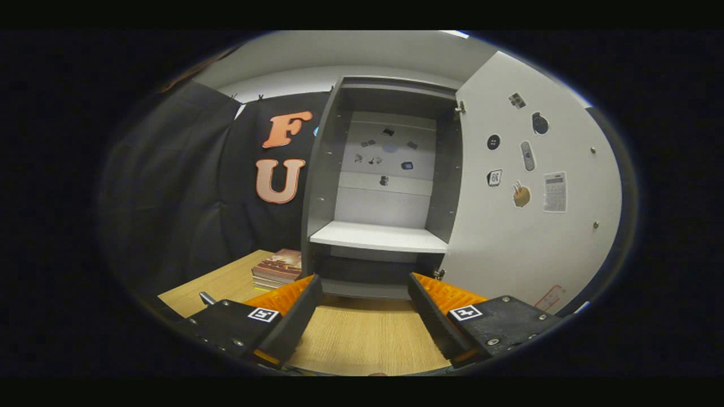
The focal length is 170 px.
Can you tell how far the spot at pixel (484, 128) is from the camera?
0.244 metres.

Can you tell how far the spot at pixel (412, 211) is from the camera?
0.726 metres.

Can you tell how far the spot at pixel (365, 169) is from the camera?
0.702 metres.

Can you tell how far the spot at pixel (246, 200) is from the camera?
0.951 metres.

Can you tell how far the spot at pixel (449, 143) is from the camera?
0.479 metres.

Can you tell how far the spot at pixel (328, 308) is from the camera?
0.464 metres.

